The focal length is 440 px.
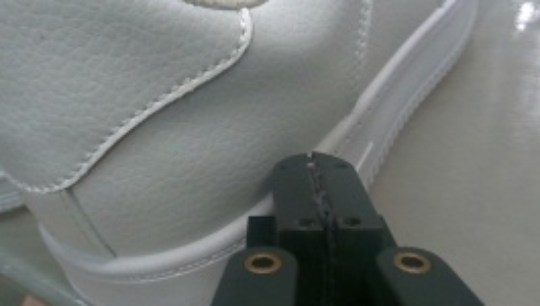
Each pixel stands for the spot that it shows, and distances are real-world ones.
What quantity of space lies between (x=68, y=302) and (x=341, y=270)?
9.1cm

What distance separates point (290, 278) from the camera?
0.218 feet

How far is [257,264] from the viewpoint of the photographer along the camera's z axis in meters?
0.073

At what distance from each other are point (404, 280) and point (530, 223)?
10.3cm

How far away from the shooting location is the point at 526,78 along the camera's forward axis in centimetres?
19.3

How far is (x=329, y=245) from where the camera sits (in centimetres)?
7.8

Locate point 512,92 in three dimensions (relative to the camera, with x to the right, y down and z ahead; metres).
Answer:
(0.104, -0.026, 0.189)

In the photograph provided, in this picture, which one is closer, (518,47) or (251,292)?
(251,292)

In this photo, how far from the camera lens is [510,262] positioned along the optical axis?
0.136m

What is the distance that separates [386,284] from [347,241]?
1.2cm

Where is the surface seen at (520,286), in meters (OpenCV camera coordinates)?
(0.072, 0.038, 0.126)

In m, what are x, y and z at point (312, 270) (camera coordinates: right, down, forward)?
(0.008, 0.021, 0.078)

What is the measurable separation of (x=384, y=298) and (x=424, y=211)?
0.098 m

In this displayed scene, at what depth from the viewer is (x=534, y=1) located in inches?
9.16

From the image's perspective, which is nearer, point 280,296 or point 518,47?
point 280,296

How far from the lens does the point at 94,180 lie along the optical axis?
9.1 centimetres

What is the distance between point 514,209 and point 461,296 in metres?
0.104

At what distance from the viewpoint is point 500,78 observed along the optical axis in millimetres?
197

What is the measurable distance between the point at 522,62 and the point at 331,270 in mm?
173

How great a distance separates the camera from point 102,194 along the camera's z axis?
10.0 cm
